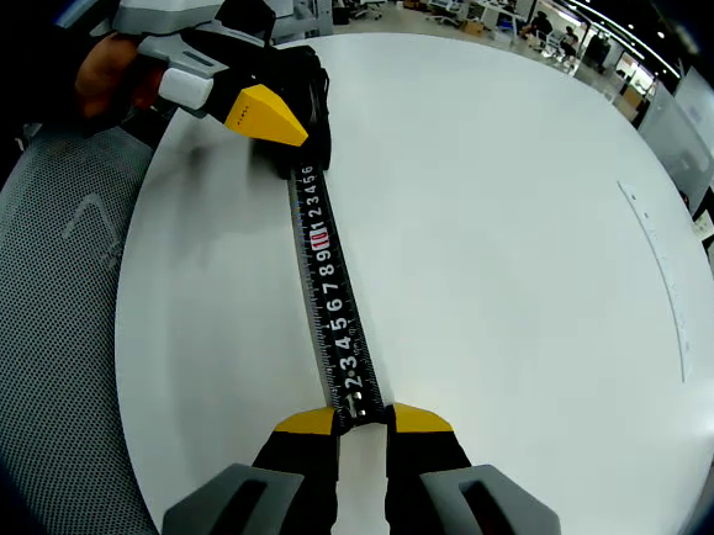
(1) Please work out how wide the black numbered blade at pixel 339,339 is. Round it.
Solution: 1 inch
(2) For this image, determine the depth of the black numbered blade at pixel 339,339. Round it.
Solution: 5 inches
